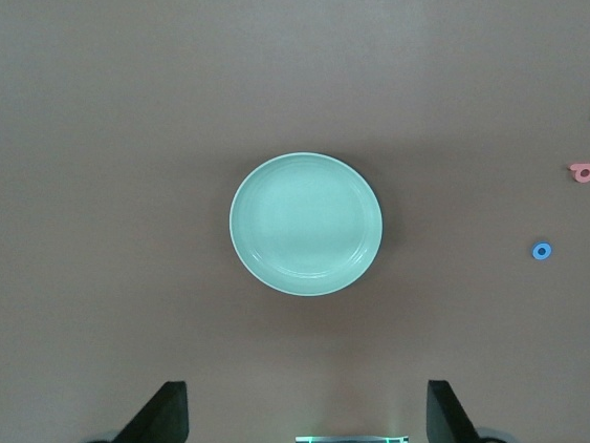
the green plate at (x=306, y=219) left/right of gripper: left
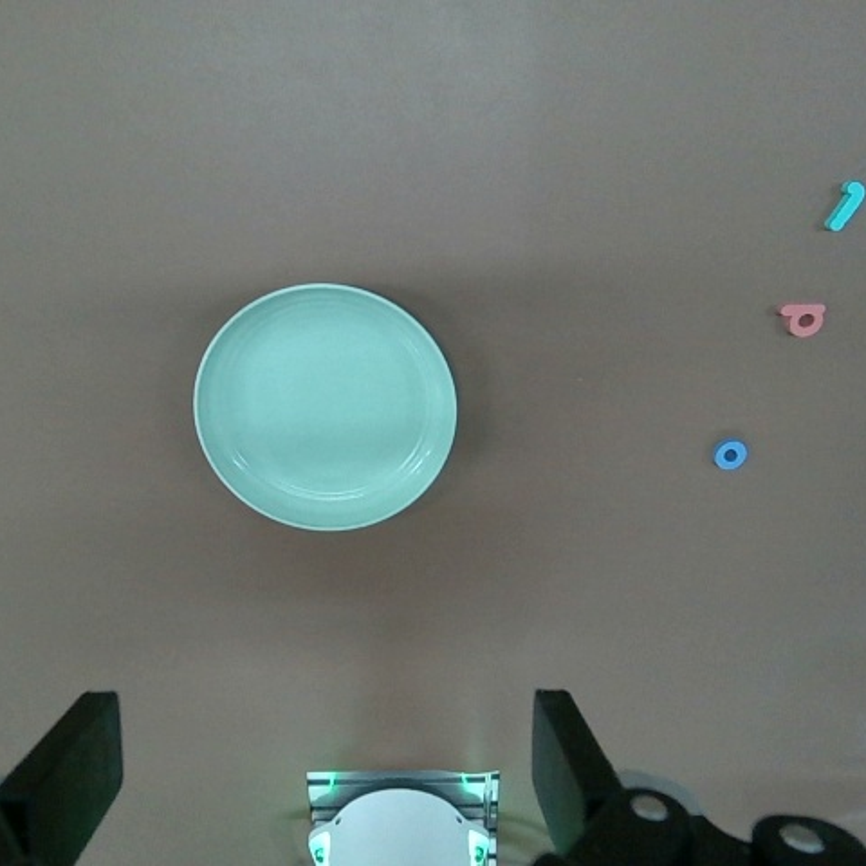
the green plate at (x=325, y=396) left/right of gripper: left
